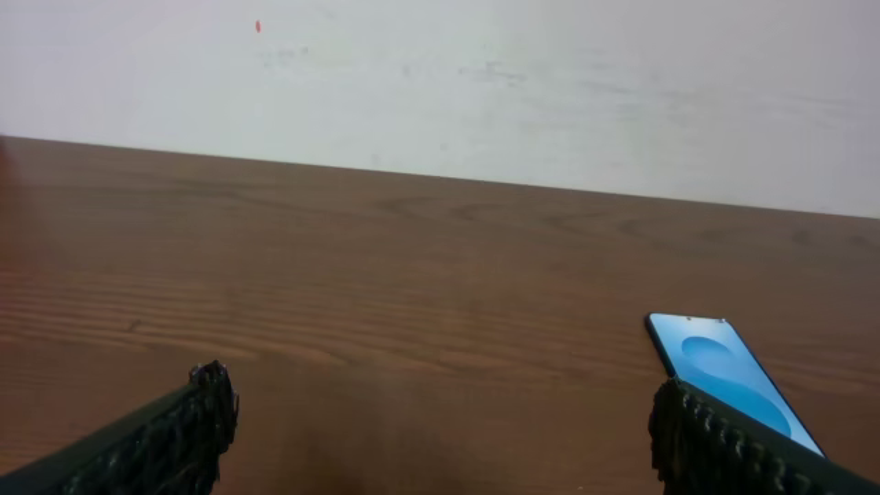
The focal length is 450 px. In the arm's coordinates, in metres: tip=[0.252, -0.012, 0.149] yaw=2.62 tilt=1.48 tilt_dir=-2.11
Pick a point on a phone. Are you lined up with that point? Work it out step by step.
Phone: at (707, 356)
Spot straight below the gripper: below the image
Error right in the image: about 0.225 m
Error up in the image: about 0.188 m
Image right, in the arm's axes = (cos(yaw), sin(yaw)) = (cos(2.62), sin(2.62)) = (-0.867, 0.498)
Image up, in the arm's axes = (-sin(yaw), cos(yaw)) = (-0.498, -0.867)
Move = error right * image right + error up * image up = 0.225 * (-0.867, 0.498) + 0.188 * (-0.498, -0.867) = (-0.289, -0.051) m
Goal = tip + move = (0.252, -0.012) + (-0.289, -0.051) = (-0.037, -0.063) m
Length of the move = sqrt((-0.289)^2 + (-0.051)^2) = 0.293 m
Lined up (within 0.02 m)? 0.293 >= 0.02, so no
